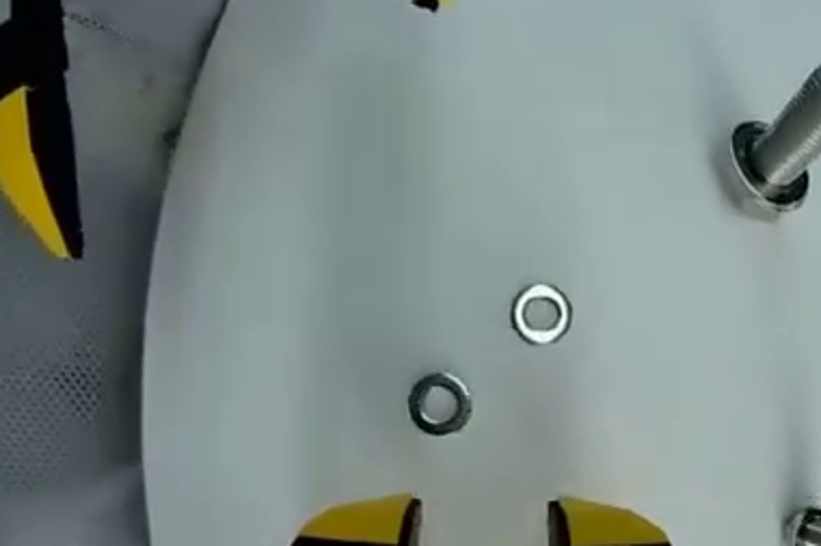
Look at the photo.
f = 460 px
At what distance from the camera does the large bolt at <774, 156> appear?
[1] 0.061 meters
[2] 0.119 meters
2

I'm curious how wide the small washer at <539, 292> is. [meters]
0.019 meters.

